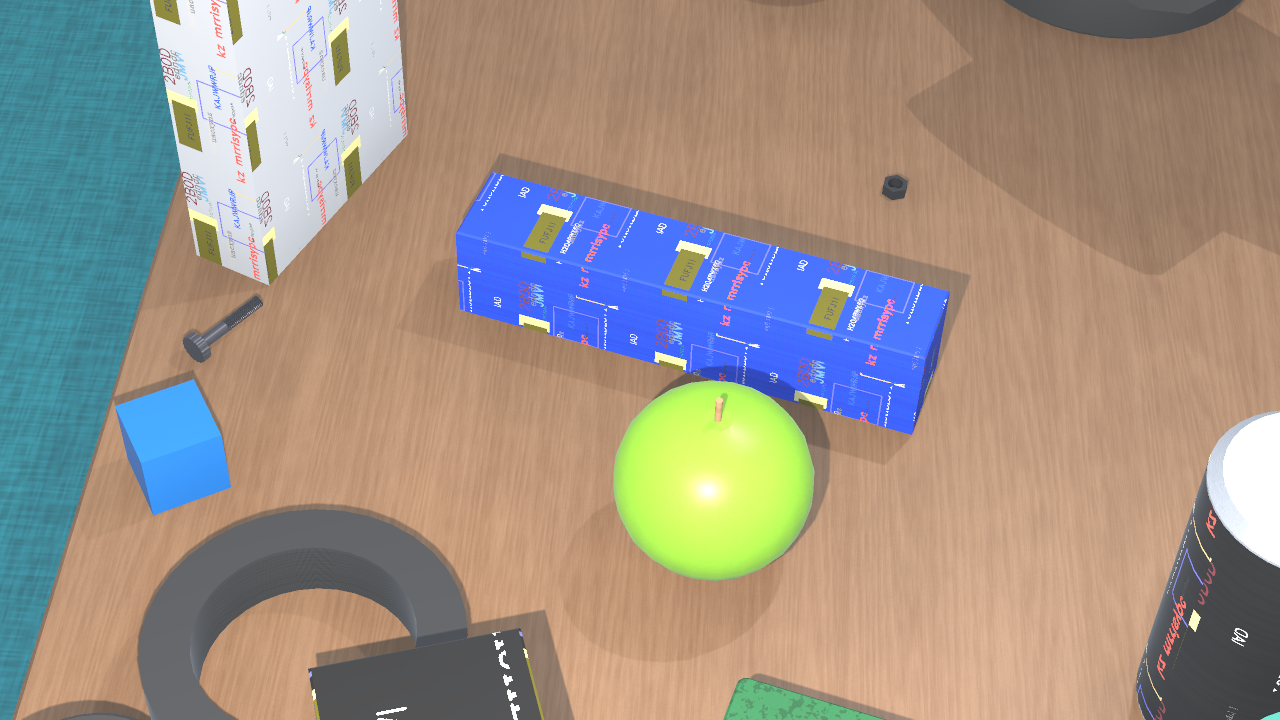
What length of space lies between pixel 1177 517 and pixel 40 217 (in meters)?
1.505

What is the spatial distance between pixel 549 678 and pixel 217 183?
0.241 metres

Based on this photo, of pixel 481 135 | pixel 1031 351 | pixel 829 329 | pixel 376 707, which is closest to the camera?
pixel 376 707

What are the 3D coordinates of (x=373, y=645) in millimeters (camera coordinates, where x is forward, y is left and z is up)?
(757, 93, -100)

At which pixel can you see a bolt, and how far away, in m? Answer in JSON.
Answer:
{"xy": [203, 342], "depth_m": 0.837}

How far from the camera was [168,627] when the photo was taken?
0.731m

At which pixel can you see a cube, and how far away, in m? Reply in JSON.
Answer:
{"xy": [173, 446], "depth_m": 0.776}

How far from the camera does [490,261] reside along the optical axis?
2.749 feet

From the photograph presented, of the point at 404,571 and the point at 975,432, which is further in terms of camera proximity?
the point at 975,432

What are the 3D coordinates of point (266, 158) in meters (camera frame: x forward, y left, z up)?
(0.832, 0.143, 0.077)

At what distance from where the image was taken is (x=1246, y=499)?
652 mm

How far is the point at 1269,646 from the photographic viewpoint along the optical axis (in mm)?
667

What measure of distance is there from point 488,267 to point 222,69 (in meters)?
0.127

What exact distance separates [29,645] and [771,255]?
1101 millimetres

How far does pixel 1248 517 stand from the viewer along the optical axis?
64.7cm

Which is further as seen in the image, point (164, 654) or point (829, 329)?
point (829, 329)

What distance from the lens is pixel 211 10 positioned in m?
0.773

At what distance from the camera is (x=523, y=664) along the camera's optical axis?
0.643 m

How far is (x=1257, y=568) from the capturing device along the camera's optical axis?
0.647 meters
